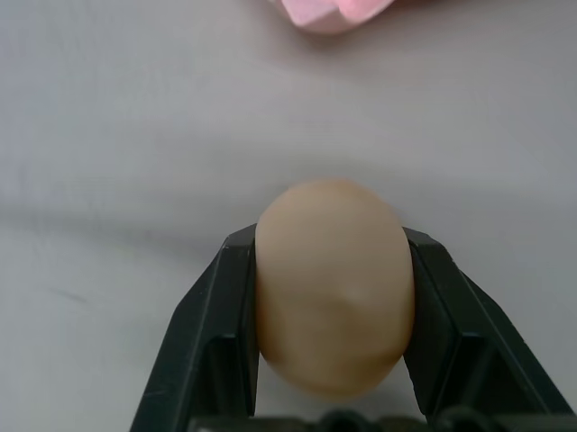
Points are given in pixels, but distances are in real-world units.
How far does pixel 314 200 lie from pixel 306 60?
0.067 metres

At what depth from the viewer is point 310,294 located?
69 millimetres

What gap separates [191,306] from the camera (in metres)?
0.065

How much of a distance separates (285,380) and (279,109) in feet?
0.264

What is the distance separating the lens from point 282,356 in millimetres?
71

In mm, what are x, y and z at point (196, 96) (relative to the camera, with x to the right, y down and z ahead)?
(-30, -39, 114)

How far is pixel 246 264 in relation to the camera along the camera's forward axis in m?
0.073

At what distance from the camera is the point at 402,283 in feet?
0.232

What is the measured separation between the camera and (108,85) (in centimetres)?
11.3

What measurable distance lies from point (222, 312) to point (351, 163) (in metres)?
0.066

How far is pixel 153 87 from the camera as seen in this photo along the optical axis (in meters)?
0.114

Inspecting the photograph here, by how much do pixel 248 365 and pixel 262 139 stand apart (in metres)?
0.071

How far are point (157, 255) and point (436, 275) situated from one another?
0.236ft

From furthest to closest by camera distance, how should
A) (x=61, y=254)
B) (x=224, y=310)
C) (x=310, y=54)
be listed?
(x=310, y=54) > (x=61, y=254) > (x=224, y=310)

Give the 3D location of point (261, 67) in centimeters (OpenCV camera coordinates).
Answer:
(-0.9, -5.0, 11.8)

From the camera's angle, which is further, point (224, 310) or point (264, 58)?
point (264, 58)

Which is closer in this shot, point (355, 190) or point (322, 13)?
point (355, 190)

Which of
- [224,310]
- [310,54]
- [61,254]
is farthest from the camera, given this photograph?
[310,54]

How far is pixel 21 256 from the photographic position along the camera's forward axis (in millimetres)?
98

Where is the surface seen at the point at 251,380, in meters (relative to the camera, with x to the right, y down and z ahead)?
(-0.007, 0.030, 0.064)

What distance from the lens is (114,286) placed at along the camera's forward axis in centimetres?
9.7

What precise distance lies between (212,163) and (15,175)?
5.8 centimetres

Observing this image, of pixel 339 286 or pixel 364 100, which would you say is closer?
pixel 339 286
